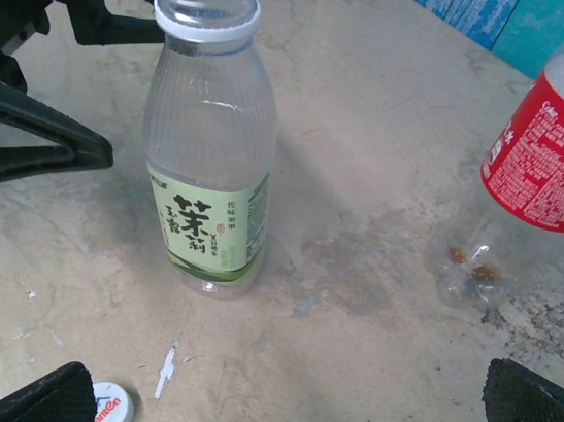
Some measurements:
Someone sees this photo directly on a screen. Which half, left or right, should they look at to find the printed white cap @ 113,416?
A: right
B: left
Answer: B
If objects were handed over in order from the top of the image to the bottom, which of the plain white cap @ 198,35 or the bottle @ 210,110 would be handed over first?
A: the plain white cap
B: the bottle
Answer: A
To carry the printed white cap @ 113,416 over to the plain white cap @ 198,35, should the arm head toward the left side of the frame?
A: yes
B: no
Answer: B
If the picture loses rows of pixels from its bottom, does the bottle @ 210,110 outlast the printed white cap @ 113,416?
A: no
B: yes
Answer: B
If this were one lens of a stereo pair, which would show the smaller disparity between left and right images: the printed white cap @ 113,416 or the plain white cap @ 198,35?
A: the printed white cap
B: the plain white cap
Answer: A
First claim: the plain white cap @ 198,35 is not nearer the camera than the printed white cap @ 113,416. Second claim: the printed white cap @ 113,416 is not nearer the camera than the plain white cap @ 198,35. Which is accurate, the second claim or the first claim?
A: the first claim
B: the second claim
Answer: B
